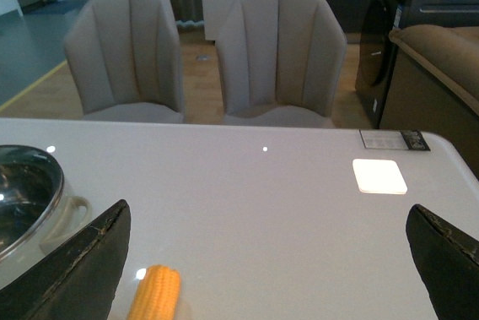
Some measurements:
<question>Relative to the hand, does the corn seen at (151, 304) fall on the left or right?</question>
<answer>left</answer>
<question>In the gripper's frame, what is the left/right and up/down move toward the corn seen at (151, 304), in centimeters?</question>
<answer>left by 11, down by 28</answer>
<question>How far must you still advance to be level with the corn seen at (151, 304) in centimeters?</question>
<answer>15</answer>
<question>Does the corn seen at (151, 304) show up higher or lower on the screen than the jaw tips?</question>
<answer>lower</answer>
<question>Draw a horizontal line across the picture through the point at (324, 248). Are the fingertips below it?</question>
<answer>no</answer>
